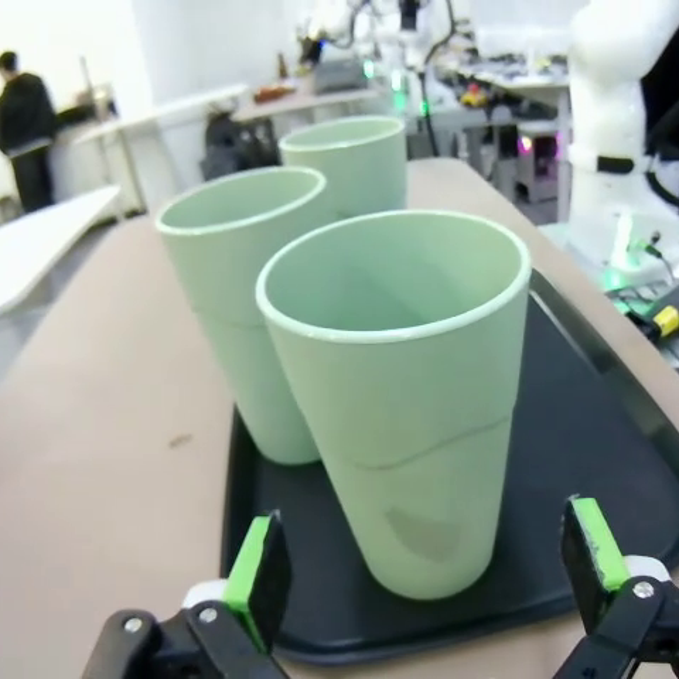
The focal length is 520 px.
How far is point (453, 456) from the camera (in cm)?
16.2
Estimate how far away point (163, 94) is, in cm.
329.3
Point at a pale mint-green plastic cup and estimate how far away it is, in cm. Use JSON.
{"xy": [395, 310], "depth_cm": 21.0}
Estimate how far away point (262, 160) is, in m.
2.824
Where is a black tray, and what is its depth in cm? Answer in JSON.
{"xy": [593, 437], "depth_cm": 29.6}
